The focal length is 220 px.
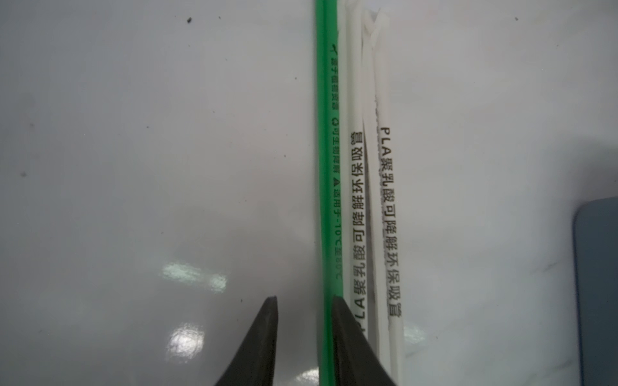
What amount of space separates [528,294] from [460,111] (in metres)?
0.108

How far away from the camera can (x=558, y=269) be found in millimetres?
134

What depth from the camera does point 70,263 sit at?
0.292ft

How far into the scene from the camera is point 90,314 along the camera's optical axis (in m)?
0.089

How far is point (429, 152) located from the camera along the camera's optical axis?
0.408 ft

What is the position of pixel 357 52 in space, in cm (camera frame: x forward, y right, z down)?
(11.8, 2.6, -7.2)

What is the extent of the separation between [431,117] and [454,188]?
41 mm

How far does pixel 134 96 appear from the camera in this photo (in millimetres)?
98

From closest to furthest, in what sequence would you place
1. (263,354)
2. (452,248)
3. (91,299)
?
(263,354), (91,299), (452,248)

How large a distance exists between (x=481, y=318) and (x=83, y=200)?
8.02 inches

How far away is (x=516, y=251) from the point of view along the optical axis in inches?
5.10

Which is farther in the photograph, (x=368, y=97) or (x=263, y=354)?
(x=368, y=97)

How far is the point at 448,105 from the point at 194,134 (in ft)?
0.466

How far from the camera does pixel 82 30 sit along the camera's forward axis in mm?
96

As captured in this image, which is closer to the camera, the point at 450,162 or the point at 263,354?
the point at 263,354

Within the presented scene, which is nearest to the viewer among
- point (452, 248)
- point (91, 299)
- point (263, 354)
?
point (263, 354)

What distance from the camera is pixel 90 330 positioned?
89 mm

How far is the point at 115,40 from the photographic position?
0.099 m

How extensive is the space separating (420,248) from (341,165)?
6.0 centimetres

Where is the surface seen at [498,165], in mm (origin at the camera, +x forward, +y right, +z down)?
(133, 115, -16)

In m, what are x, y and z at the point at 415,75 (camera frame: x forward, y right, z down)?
(0.127, 0.063, -0.065)

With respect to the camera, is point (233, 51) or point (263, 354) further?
point (233, 51)
